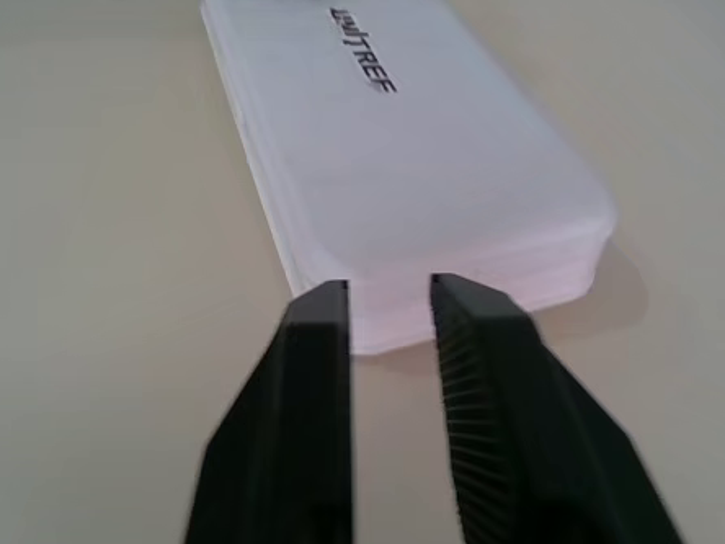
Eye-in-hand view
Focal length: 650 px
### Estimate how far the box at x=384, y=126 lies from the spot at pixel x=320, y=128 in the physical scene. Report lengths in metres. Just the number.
0.017

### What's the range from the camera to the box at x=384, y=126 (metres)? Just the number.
0.166

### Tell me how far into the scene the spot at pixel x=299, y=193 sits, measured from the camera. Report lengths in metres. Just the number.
0.148

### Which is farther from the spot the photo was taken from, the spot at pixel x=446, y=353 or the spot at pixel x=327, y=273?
spot at pixel x=327, y=273

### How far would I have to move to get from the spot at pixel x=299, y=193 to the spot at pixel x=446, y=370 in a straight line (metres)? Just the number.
0.074

